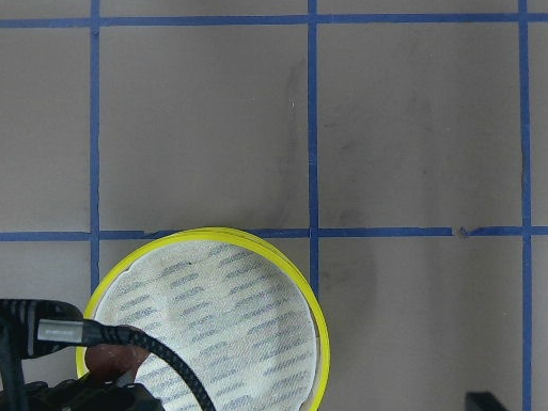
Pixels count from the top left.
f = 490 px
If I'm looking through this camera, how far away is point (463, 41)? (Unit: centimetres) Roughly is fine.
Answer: 56 centimetres
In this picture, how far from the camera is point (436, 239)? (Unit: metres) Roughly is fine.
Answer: 0.55 metres
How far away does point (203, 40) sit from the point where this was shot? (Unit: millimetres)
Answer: 558 millimetres
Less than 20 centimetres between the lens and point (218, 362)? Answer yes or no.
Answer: no
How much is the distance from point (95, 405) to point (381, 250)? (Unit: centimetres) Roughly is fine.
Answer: 35 centimetres
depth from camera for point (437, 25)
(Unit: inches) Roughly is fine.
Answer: 22 inches
